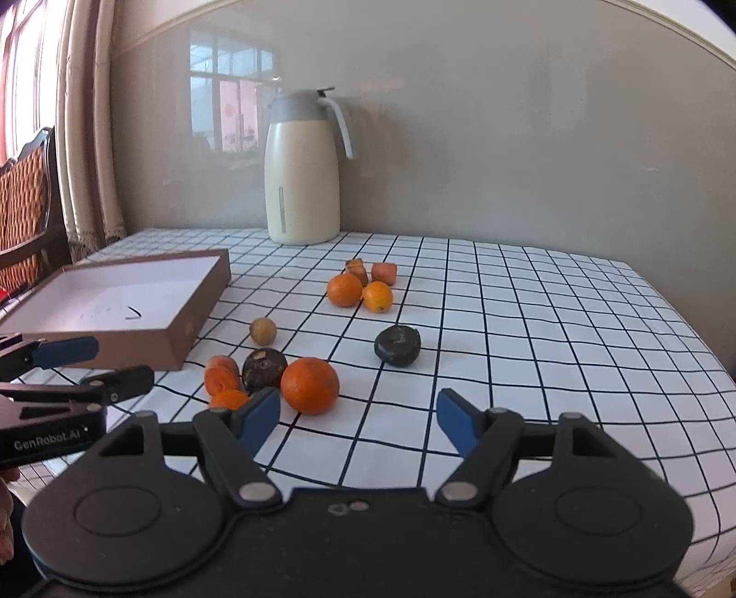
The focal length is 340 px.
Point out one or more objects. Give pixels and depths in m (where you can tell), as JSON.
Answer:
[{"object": "dark brown fruit", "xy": [263, 369], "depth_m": 0.262}, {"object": "wooden chair", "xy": [28, 207]}, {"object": "small tan fruit", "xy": [263, 330], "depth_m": 0.319}, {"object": "cream jug", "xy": [301, 170], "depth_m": 0.527}]

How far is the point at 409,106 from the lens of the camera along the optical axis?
0.536m

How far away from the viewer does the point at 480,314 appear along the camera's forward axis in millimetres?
376

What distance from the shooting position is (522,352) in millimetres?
310

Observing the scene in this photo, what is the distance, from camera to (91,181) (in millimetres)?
667

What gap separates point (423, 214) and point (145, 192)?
2.393 feet

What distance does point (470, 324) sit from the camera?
1.174 ft

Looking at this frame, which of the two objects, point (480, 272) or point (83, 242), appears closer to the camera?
point (480, 272)

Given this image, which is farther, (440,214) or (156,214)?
(156,214)

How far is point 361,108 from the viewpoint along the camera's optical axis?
558 mm

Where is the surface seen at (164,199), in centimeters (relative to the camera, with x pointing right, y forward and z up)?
(-50.8, 74.9, 29.7)

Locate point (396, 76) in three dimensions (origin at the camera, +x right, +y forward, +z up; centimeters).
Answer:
(6.5, 51.3, 43.2)

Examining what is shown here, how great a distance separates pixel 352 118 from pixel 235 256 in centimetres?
33.4

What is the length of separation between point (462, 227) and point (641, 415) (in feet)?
1.568

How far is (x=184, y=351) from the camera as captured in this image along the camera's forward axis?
300mm

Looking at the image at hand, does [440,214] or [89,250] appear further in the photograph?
[89,250]

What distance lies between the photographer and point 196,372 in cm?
28.9

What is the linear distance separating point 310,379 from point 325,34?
0.639 metres
